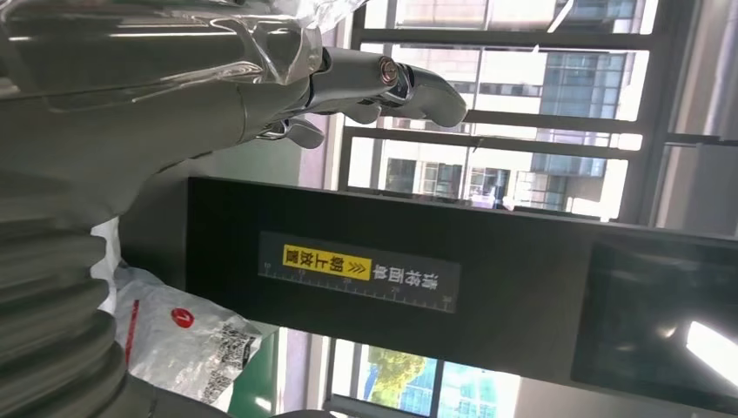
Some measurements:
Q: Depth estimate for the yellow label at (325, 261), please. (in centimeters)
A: about 35.4 cm
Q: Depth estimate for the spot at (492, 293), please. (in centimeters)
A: about 31.9 cm
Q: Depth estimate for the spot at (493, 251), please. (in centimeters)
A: about 31.5 cm
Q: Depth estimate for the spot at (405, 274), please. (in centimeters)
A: about 33.6 cm
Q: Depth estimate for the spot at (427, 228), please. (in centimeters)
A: about 32.7 cm
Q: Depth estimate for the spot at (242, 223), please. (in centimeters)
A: about 37.3 cm
